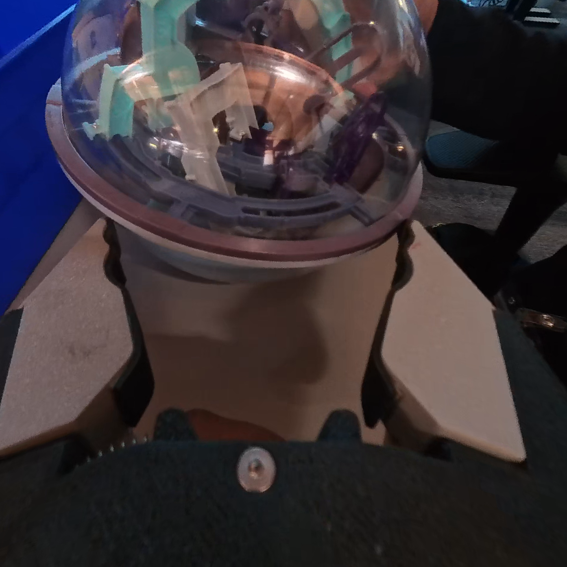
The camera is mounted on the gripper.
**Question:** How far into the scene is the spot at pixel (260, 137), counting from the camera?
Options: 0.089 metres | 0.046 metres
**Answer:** 0.089 metres

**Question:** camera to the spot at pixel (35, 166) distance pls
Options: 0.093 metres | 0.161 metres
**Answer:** 0.161 metres

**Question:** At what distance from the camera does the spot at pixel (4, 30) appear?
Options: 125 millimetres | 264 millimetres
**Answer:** 264 millimetres

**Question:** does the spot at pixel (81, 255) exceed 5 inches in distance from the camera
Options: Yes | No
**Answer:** No

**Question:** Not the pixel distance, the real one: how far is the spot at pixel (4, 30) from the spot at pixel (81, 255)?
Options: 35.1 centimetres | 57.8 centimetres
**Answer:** 35.1 centimetres

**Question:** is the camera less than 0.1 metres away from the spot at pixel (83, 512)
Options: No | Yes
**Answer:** Yes

